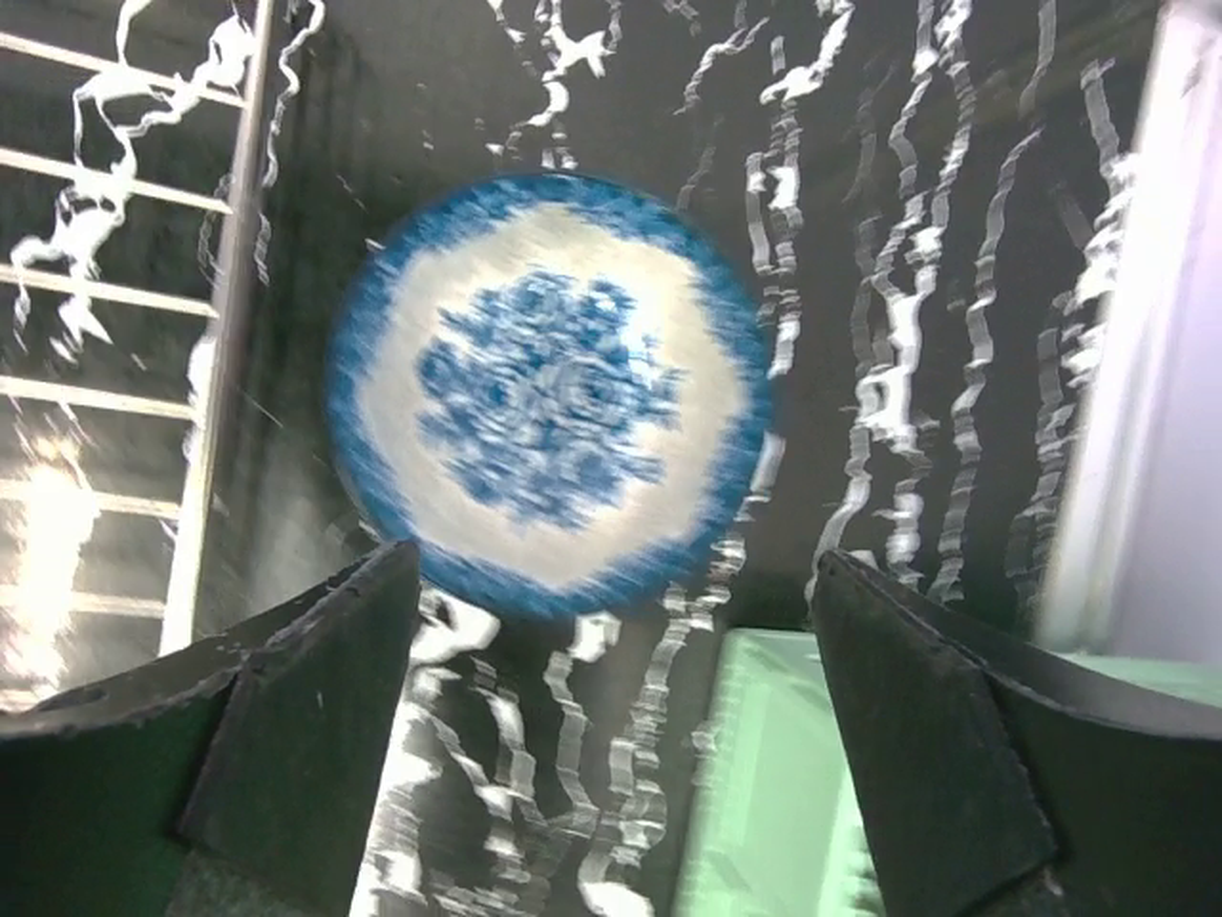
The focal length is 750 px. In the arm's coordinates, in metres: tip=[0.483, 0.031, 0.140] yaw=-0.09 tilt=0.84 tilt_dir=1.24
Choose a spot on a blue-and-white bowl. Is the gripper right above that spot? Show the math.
Blue-and-white bowl: at (548, 362)
Spot straight below the gripper: (540, 511)
Error right in the picture ≈ 0.005 m
Error up in the picture ≈ 0.048 m
Picture right, in the arm's axes = (cos(yaw), sin(yaw)) = (cos(-0.09), sin(-0.09)) = (0.996, -0.090)
Picture up, in the arm's axes = (-sin(yaw), cos(yaw)) = (0.090, 0.996)
Move = error right × picture right + error up × picture up = 0.005 × (0.996, -0.090) + 0.048 × (0.090, 0.996) = (0.009, 0.047) m
Target = tip + move = (0.483, 0.031) + (0.009, 0.047) = (0.492, 0.078) m
Distance to move = √(0.009² + 0.047²) = 0.048 m
Lined up (within 0.02 m)? 0.048 ≥ 0.02, so no
